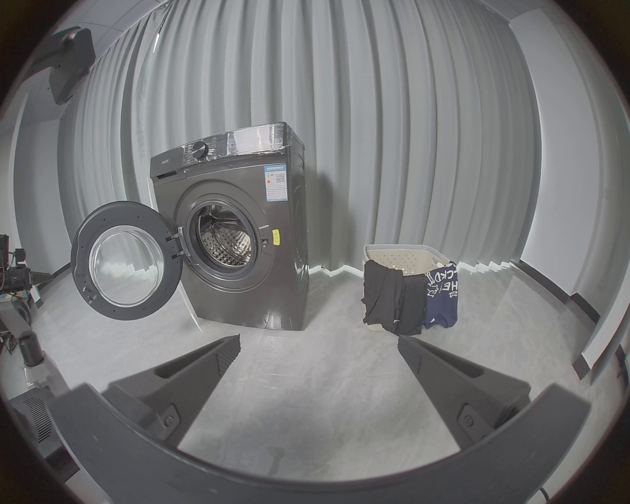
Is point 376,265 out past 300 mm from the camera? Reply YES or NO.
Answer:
YES
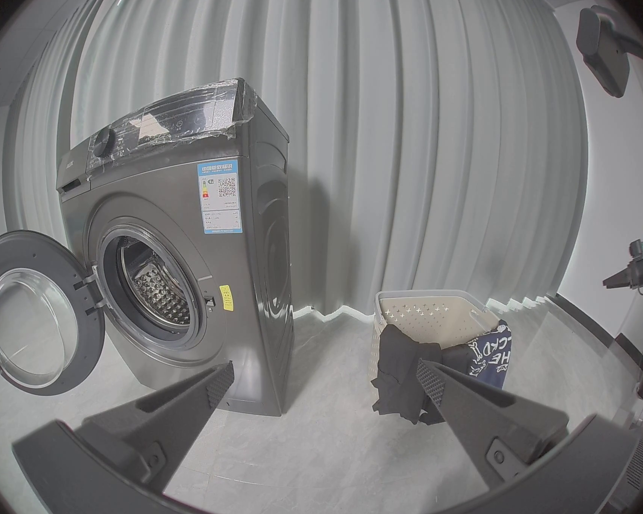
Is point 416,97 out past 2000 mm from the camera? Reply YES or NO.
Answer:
NO
